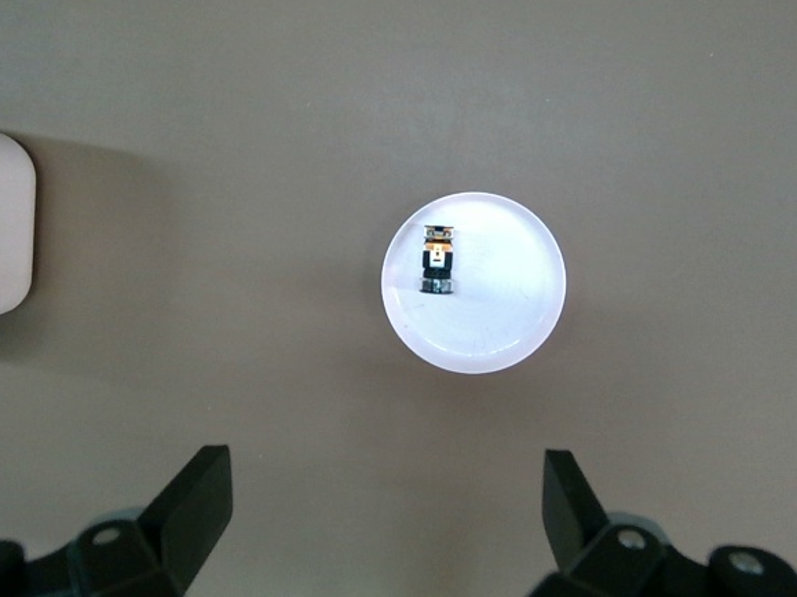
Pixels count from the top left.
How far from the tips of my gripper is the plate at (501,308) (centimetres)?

40.1

